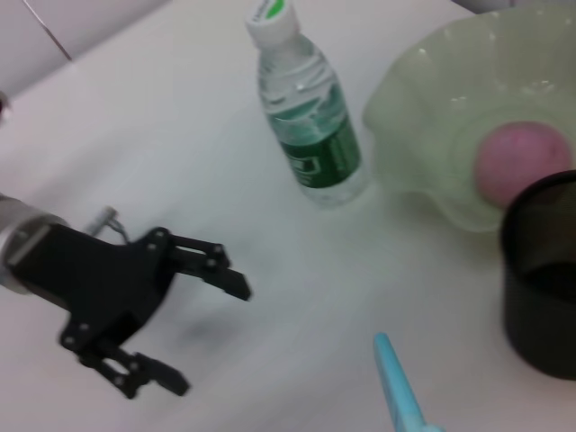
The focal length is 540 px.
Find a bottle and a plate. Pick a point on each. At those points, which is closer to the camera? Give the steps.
Bottle: at (310, 125), depth ~ 39.2 cm
Plate: at (424, 135), depth ~ 46.2 cm
Compare the depths: 39.2 < 46.2
Closer to the camera: bottle
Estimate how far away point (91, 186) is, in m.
0.59
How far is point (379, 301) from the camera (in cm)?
40.4
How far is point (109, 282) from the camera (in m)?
0.33
